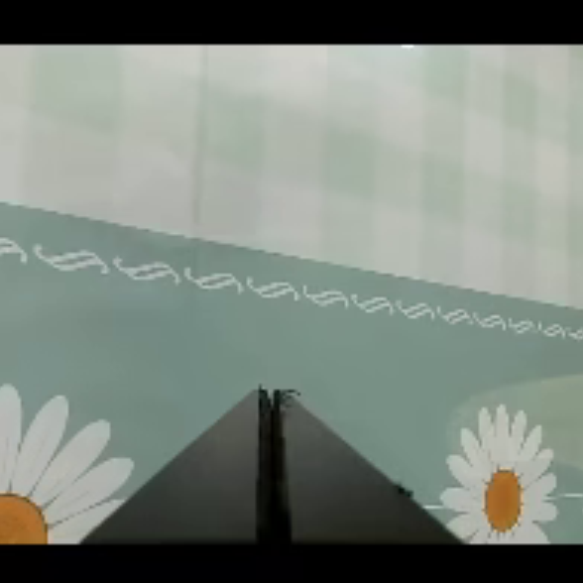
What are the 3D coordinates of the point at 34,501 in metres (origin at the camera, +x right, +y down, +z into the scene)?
(-0.100, 0.082, 0.275)

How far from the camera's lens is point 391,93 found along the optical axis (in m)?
0.416

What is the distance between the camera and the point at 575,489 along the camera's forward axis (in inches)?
19.73

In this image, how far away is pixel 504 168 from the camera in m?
0.478

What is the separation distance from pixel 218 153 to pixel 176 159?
2.3cm

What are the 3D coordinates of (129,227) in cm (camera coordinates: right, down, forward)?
(-7.0, -2.8, 30.9)

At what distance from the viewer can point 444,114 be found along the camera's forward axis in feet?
1.457

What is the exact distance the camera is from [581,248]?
0.528m

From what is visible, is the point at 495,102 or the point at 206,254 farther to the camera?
the point at 495,102

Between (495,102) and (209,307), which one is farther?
(495,102)

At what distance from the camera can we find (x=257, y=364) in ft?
1.130

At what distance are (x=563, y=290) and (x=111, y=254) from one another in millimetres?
340

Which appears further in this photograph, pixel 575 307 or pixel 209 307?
pixel 575 307

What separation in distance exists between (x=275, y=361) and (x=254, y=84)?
13.7cm

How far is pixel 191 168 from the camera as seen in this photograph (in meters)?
0.330

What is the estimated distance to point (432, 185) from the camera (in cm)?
43.2

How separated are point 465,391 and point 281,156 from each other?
0.186m

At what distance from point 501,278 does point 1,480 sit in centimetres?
32.7

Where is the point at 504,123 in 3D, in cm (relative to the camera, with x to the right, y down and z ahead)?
(14.2, -11.2, 48.1)

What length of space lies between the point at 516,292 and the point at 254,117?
8.80 inches

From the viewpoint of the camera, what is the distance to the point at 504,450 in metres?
0.455
